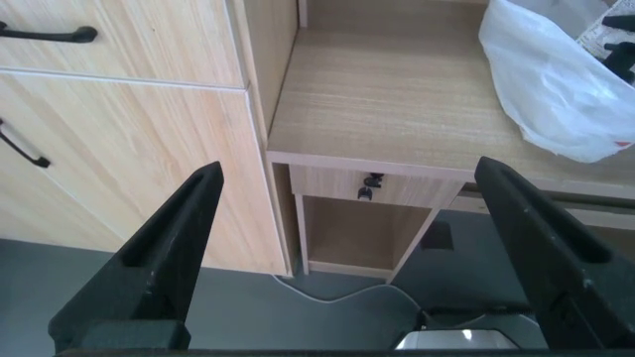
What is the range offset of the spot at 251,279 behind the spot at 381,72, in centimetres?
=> 51.9 centimetres
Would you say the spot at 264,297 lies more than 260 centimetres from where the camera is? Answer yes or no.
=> no
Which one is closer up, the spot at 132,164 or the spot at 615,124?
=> the spot at 615,124
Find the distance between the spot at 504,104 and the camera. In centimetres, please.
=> 53.1 centimetres
